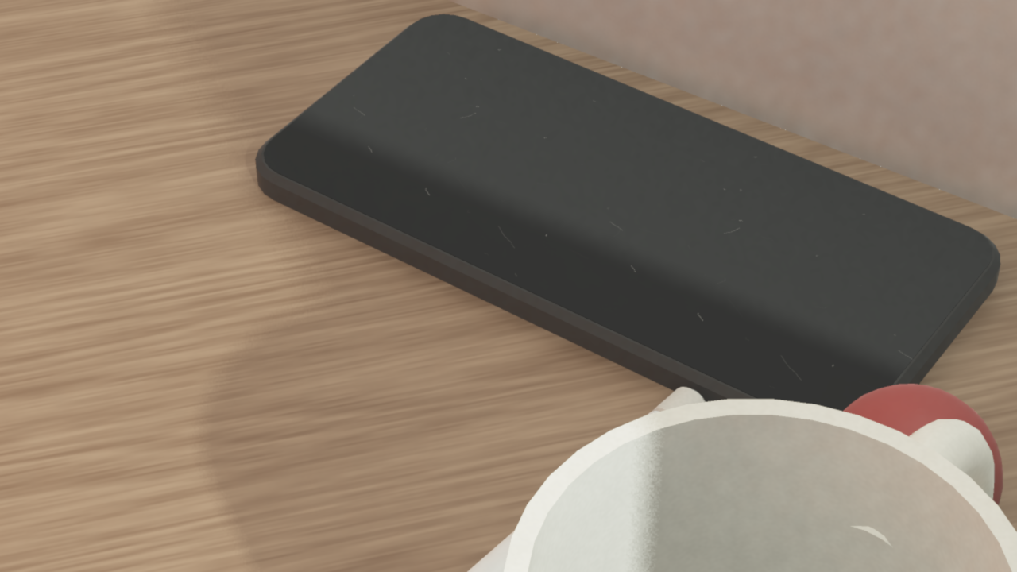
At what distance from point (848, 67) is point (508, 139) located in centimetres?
7.8

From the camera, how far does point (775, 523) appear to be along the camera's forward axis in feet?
1.05

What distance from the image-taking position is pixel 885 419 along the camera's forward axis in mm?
412

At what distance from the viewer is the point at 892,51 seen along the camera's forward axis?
496 millimetres

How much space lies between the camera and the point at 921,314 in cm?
46.9

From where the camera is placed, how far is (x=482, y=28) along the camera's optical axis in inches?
21.36

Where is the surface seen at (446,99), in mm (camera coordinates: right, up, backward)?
(-14, 43, -522)

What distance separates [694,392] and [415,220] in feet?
0.26

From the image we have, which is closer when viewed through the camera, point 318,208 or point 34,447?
point 34,447

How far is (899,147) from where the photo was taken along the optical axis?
511 millimetres

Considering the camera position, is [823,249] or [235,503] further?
[823,249]

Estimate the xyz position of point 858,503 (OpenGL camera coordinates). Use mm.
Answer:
(48, -30, -313)

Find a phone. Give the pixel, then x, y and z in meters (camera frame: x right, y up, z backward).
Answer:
[628, 221], at (0.026, 0.014, -0.491)

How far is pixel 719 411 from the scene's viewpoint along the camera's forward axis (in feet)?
1.01

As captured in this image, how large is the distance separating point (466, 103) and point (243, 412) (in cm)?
10.2

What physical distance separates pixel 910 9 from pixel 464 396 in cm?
12.8

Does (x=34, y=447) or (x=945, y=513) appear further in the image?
(x=34, y=447)

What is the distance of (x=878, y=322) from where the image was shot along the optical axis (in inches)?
18.40
